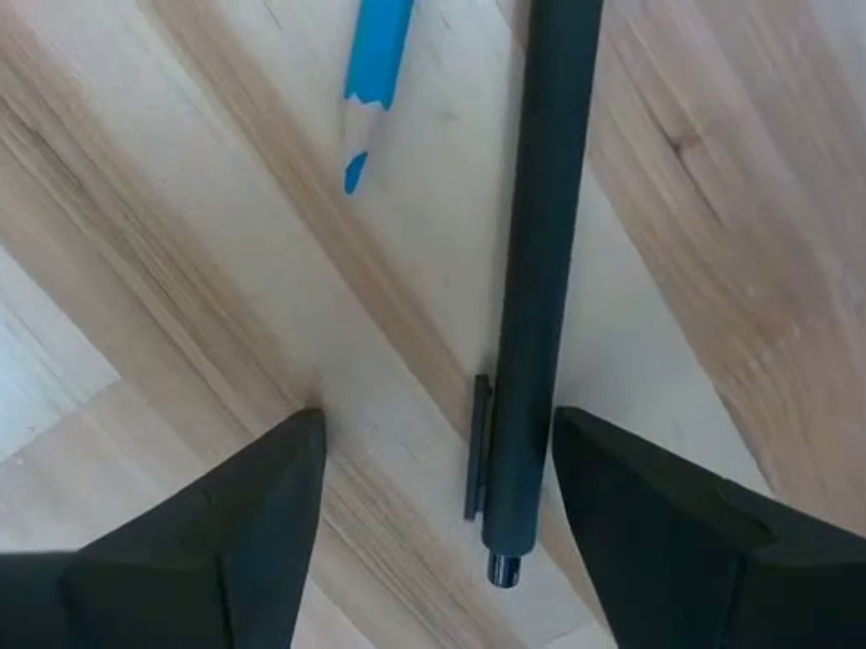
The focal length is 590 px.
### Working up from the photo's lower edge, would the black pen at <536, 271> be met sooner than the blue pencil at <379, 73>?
yes

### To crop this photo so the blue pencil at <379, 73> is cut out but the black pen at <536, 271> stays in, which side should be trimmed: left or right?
left

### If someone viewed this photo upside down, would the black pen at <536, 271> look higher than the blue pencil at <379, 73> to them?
yes

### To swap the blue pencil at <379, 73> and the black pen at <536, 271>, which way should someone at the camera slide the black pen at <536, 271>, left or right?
left

